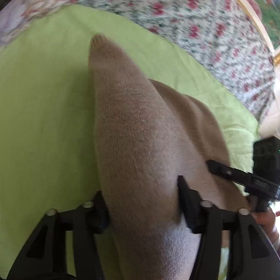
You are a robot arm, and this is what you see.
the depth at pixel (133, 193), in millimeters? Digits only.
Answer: 80
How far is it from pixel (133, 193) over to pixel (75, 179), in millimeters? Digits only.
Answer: 70
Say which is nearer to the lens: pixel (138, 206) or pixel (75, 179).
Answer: pixel (138, 206)
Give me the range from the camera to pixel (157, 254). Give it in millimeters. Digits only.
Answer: 65
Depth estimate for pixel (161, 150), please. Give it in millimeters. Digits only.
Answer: 97
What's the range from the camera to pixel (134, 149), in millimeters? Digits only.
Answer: 90
